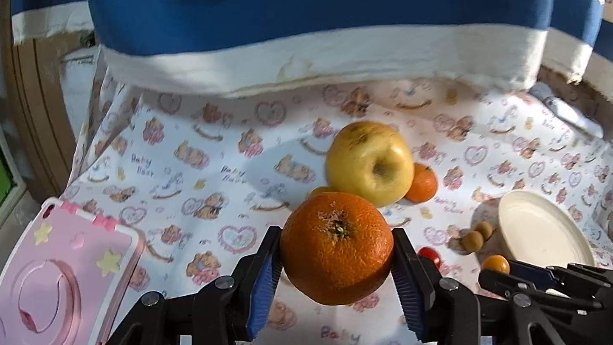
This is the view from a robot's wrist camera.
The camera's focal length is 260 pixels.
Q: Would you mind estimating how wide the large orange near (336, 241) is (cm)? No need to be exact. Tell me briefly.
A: Around 5 centimeters, I'd say.
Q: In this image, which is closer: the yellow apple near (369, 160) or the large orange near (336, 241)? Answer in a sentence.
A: It looks like the large orange is nearer.
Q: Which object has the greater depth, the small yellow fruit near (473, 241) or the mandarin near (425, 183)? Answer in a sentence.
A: That's the mandarin.
